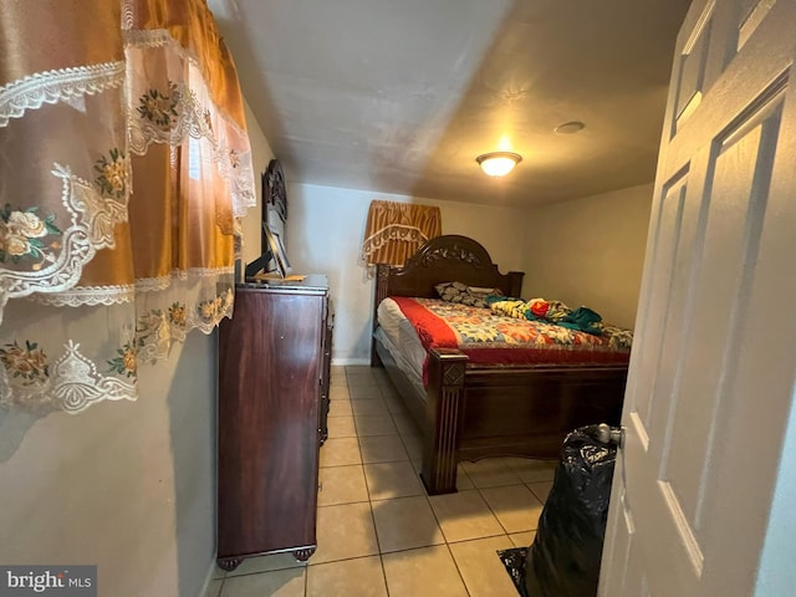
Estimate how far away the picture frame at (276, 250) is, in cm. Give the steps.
Endpoints: (266, 223), (284, 278)
Physical span: about 32.4 cm
Span in the image = sqrt((284 - 266)^2 + (278 - 223)^2) = 58 px
Focal length: about 320 px
Depth = focal length * physical span / span in the image = 320 * 32.4 / 58 = 178.8 cm
